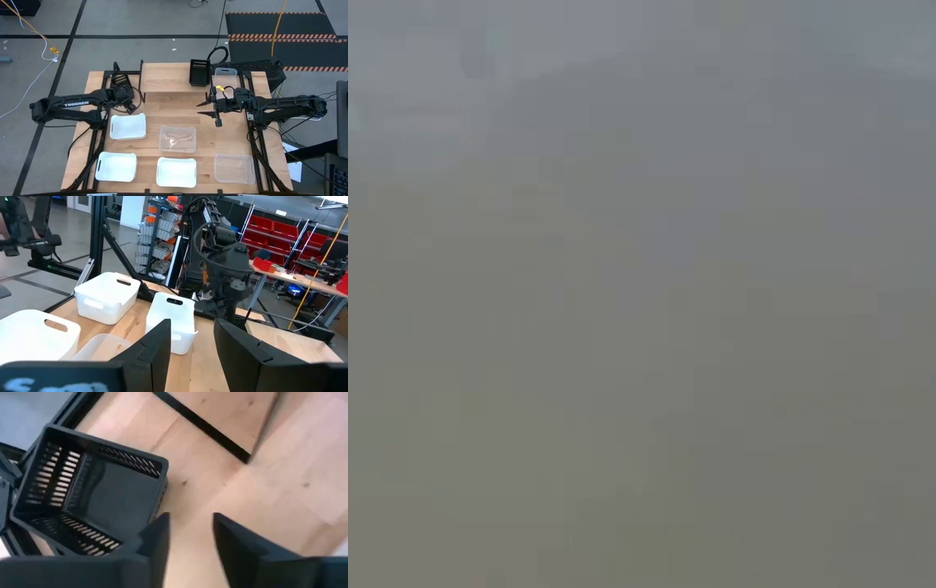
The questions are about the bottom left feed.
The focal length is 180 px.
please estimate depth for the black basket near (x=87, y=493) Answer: 230 millimetres, roughly.
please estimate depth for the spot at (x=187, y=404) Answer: 209 millimetres, roughly.
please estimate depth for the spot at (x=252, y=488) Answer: 179 millimetres, roughly.
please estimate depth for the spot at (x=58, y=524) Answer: 200 millimetres, roughly.
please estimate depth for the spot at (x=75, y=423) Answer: 247 millimetres, roughly.
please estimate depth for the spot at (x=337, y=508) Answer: 158 millimetres, roughly.
